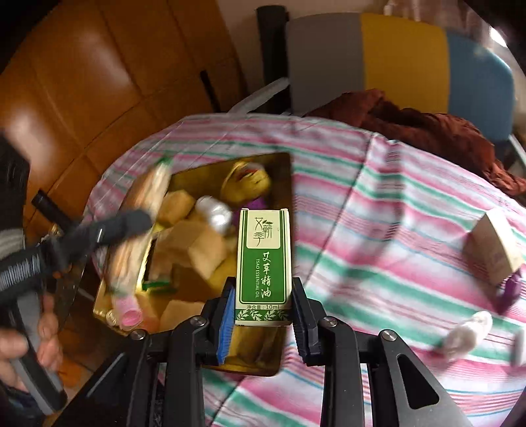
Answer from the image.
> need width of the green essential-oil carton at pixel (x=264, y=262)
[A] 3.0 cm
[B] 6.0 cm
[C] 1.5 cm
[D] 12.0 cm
A
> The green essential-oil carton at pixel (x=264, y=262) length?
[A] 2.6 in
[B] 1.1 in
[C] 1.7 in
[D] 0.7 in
A
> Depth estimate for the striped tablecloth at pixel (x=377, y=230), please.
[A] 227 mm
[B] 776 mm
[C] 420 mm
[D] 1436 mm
A
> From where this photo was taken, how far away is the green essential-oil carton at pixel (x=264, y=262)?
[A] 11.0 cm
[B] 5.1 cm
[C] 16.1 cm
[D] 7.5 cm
A
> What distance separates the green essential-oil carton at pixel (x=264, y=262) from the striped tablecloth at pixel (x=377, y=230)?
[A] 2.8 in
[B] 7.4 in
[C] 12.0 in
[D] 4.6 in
B
